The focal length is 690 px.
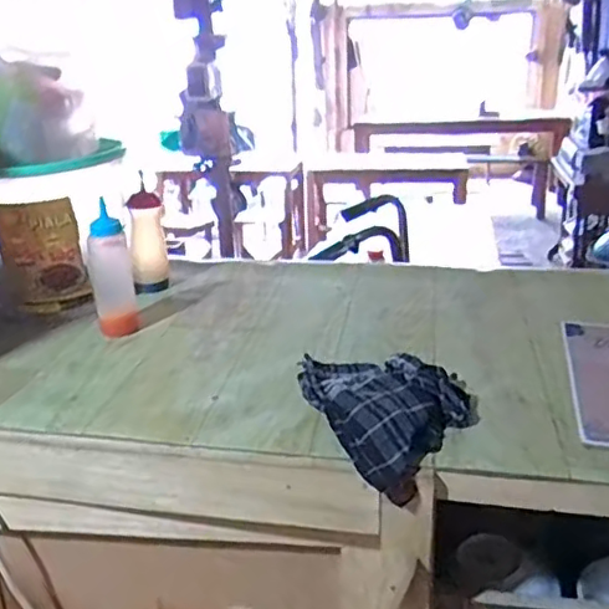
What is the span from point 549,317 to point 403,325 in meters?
0.207

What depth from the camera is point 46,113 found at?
0.934 meters

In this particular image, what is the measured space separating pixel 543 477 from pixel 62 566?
0.566 metres

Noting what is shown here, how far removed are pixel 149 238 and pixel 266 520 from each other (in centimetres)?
53.2

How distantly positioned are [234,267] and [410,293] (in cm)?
31.5

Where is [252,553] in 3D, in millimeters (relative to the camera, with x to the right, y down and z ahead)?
(-59, 282, 795)

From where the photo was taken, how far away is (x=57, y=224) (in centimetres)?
96.7

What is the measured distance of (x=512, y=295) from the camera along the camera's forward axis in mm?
1050

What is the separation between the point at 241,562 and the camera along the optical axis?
0.802m

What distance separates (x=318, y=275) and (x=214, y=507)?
0.502 meters

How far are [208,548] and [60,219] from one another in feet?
1.611

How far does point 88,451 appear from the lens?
74.3cm

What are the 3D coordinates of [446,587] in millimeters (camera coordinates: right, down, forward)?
(164, 327, 823)

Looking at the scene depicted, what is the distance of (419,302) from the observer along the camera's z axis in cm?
104.8

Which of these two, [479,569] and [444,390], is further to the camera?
[479,569]

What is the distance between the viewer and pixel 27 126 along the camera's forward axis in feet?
2.987

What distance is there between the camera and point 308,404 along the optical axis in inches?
30.70

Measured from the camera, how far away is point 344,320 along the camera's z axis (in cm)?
100.0

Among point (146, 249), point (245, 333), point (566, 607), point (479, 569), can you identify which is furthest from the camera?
point (146, 249)

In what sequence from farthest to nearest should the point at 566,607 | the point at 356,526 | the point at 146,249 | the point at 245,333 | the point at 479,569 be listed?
the point at 146,249, the point at 245,333, the point at 479,569, the point at 566,607, the point at 356,526

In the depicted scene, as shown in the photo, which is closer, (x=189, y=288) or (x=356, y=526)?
(x=356, y=526)

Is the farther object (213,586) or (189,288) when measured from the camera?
(189,288)

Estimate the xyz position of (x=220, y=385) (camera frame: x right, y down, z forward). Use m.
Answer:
(-0.101, 0.098, 0.838)
